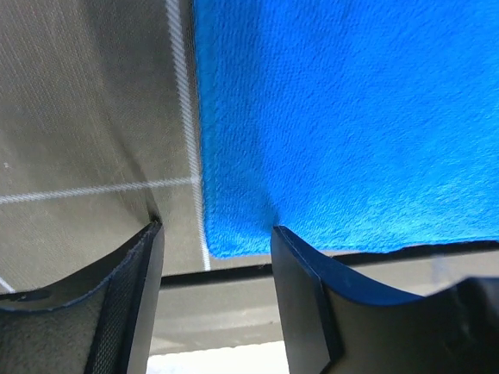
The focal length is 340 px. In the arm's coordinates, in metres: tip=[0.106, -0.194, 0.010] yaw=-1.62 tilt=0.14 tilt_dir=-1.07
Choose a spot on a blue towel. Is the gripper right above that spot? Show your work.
Blue towel: at (348, 92)
Where the gripper would land: (215, 225)
Gap right in the picture ~ 0.042 m
Gap up in the picture ~ 0.065 m
Picture right, in the arm's axes = (cos(yaw), sin(yaw)) = (cos(-1.62), sin(-1.62)) = (-0.049, -0.999)
Picture up, in the arm's axes = (-sin(yaw), cos(yaw)) = (0.999, -0.049)
Move = gap right * picture right + gap up * picture up = 0.042 * (-0.049, -0.999) + 0.065 * (0.999, -0.049) = (0.063, -0.045) m
Target = tip + move = (0.106, -0.194) + (0.063, -0.045) = (0.169, -0.239) m
Length of the move = sqrt(0.063**2 + (-0.045)**2) = 0.077 m
Lined up (within 0.02 m)? 0.077 >= 0.02, so no
